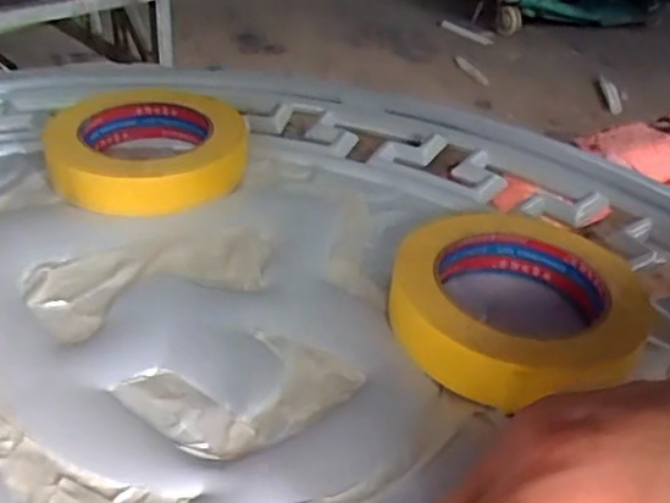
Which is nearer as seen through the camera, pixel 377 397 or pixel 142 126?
pixel 377 397

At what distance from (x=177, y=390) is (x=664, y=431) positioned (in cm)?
18.6

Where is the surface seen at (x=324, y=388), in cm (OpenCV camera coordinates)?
(-0.5, 5.8, 29.9)

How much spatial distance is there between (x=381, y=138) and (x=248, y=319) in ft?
0.71

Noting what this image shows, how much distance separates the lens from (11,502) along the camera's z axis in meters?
0.25

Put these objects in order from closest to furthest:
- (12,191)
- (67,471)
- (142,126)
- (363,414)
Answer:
(67,471), (363,414), (12,191), (142,126)

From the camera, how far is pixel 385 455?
0.889ft

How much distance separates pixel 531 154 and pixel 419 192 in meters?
0.10

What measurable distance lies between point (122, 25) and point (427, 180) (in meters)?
1.88

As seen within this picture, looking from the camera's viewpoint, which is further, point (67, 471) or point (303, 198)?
point (303, 198)

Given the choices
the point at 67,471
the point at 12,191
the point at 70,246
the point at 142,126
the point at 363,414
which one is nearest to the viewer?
the point at 67,471

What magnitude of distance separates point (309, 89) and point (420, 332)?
28.5cm

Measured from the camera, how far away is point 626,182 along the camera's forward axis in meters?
0.46

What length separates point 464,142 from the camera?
0.50 meters

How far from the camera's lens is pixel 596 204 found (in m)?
0.44

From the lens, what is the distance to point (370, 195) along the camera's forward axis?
0.43 m

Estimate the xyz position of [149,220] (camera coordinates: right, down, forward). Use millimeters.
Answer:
(-102, -17, 388)

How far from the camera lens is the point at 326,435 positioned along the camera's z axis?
0.913ft

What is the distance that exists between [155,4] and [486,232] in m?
1.84

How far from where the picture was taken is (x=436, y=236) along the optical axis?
0.35m

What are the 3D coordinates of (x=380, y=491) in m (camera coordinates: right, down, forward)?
(0.016, 0.087, 0.257)

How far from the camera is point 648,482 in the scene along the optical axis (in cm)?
17.4

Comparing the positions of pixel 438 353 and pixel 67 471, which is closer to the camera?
pixel 67 471
